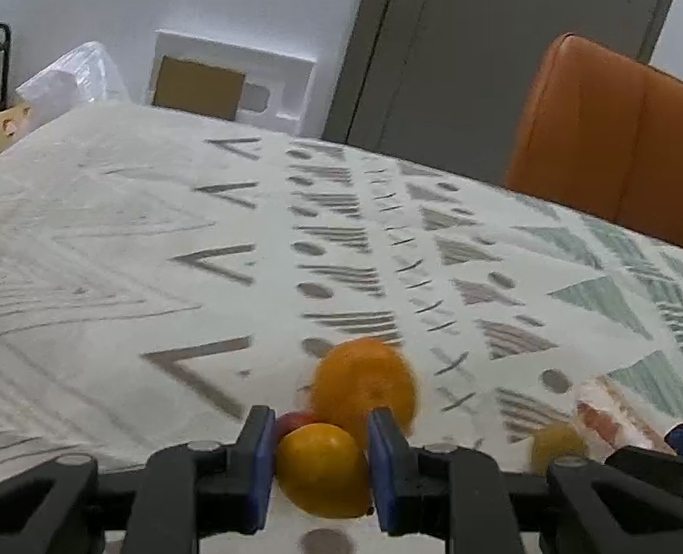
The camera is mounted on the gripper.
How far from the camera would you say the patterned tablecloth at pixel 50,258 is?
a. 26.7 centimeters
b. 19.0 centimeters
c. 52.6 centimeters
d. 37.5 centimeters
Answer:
a. 26.7 centimeters
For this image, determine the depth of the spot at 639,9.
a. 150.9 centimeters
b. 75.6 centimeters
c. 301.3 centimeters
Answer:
a. 150.9 centimeters
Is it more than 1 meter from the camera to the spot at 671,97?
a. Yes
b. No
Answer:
b. No
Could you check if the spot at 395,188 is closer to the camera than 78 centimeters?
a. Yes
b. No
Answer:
a. Yes
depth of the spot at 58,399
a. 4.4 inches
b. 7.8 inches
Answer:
b. 7.8 inches
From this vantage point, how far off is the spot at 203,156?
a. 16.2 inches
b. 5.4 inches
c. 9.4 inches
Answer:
a. 16.2 inches
